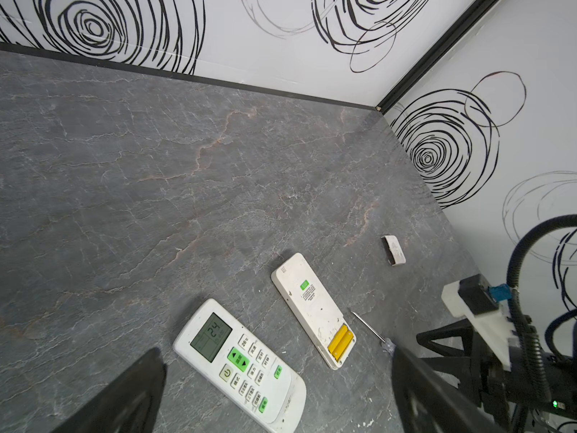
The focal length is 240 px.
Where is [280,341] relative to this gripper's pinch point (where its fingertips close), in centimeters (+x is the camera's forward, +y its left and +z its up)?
(19.3, 0.6, -8.7)

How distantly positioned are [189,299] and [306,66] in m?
0.514

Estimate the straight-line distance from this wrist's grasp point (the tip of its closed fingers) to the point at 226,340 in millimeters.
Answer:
172

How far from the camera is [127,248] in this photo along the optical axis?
0.800 ft

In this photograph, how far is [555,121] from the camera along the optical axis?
0.557 meters

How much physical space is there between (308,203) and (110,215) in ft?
0.919

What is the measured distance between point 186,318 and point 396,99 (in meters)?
0.819

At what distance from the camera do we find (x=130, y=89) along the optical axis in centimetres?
33.1

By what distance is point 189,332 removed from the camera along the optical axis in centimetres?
22.7

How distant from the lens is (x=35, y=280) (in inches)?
7.76

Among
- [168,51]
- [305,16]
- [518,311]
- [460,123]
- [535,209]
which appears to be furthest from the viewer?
[460,123]

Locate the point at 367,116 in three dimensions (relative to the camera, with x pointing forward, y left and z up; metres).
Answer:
(0.704, -0.223, 0.267)

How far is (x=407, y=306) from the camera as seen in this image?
1.420ft

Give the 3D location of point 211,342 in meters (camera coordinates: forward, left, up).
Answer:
(0.233, 0.076, -0.117)

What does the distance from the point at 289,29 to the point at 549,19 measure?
563mm

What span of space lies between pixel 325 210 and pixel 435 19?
0.550 metres

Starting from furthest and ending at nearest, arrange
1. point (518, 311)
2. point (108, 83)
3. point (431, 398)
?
point (108, 83) > point (518, 311) > point (431, 398)

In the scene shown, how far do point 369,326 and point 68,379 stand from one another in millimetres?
349

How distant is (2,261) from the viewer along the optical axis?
0.192 meters

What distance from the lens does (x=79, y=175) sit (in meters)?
0.251

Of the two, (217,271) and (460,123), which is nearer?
(217,271)

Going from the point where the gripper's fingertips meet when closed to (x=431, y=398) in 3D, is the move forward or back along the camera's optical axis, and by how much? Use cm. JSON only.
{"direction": "back", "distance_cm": 2.2}

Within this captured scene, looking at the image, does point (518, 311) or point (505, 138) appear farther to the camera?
point (505, 138)

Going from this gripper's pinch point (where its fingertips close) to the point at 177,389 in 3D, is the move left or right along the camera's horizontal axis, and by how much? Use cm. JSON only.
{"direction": "left", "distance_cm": 9.8}

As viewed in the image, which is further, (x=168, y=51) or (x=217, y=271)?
(x=168, y=51)

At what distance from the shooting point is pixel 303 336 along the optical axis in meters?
0.305

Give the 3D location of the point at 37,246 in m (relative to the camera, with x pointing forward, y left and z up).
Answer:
(0.208, 0.226, -0.025)
